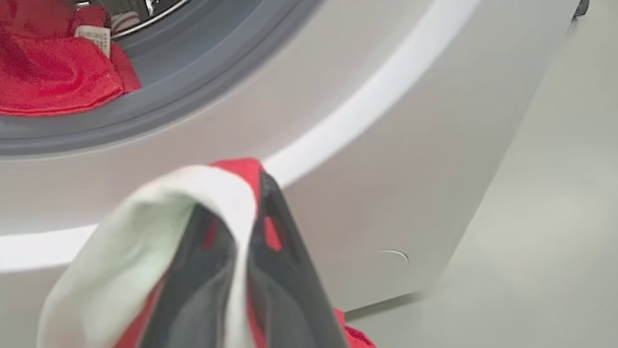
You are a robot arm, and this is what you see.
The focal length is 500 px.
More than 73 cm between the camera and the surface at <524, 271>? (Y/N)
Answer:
N
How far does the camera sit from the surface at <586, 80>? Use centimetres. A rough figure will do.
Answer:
80 cm
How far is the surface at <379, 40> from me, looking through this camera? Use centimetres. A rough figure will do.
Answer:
26 cm
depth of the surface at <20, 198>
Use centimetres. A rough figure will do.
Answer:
25 cm
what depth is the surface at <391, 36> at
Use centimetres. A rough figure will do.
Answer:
26 cm
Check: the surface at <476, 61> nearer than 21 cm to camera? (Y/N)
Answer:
N
